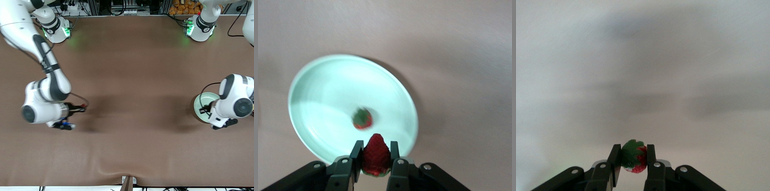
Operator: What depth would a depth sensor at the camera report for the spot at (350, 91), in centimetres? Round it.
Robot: 23 centimetres.
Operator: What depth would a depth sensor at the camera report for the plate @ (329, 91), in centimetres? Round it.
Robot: 24 centimetres.
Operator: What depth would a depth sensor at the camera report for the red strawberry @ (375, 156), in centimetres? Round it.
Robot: 13 centimetres.
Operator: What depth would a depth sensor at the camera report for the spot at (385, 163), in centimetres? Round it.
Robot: 13 centimetres.
